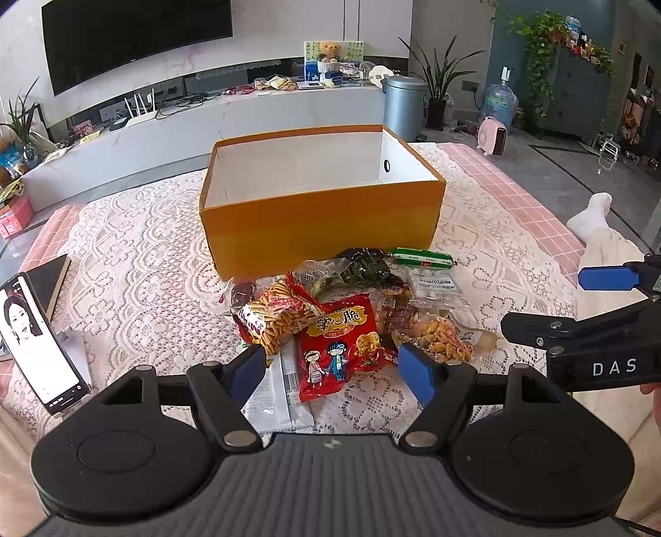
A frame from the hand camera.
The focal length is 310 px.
[request] What's the length of the vector from the spot at pixel 391,40 to the spot at pixel 447,203?
Options: 1.17 m | 1.76 m
[reply] 1.76 m
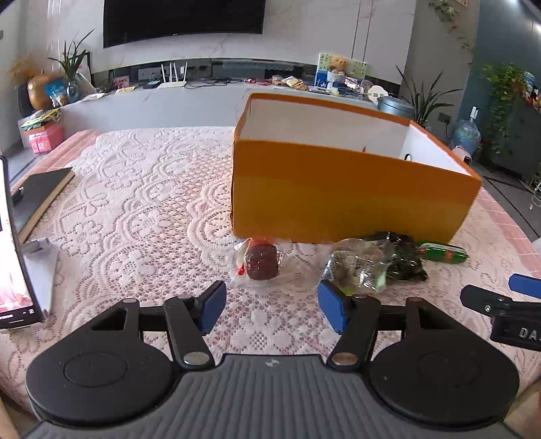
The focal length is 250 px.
[request] What's the length of the vector from the spot at pixel 350,159 to the spot at pixel 268,229?
Options: 0.11 m | 0.04 m | 0.07 m
[reply] 0.11 m
